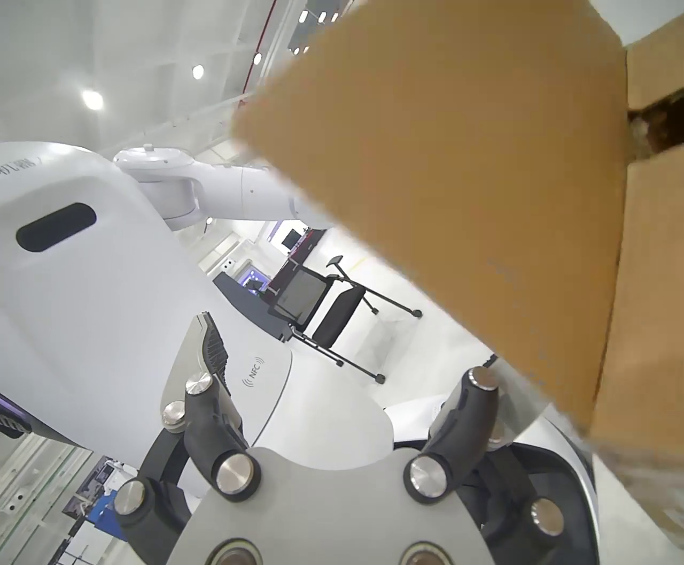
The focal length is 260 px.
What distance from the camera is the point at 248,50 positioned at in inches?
154.30

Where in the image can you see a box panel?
[481,160]

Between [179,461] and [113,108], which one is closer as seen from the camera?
[179,461]

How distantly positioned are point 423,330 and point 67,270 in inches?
54.06

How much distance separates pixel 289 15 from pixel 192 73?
5.953 feet

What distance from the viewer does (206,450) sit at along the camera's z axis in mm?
67

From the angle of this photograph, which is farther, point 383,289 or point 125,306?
point 383,289

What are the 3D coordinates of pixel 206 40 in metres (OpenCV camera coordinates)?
(-1.876, -3.589, 3.325)

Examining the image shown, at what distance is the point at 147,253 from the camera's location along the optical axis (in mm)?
268

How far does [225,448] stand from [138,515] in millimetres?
28

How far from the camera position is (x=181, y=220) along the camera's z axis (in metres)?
0.44

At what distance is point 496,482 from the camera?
7.9 cm

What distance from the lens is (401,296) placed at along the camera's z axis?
5.773 feet

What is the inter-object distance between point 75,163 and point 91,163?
0.02m

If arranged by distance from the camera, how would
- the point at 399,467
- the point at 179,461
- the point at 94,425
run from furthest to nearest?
the point at 94,425
the point at 179,461
the point at 399,467

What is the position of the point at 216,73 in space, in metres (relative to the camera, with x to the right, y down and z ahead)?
(-1.946, -3.515, 3.858)

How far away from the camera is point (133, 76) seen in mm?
3014

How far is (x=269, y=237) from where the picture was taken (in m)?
5.00
